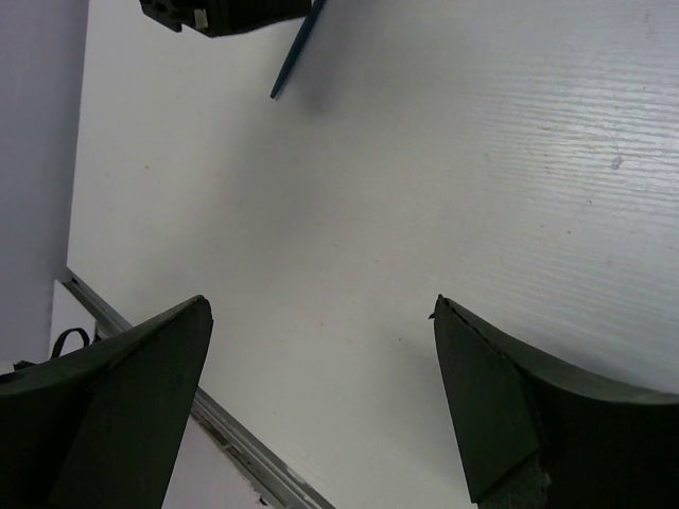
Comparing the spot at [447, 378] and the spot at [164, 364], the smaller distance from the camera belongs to the spot at [164, 364].
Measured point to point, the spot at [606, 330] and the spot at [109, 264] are 60.5 centimeters apart.
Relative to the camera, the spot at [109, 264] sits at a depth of 59.3 centimeters.
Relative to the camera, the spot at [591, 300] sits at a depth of 21.0 centimeters.
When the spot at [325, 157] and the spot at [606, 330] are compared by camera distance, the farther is the spot at [325, 157].
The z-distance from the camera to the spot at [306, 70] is 33.6 centimeters.
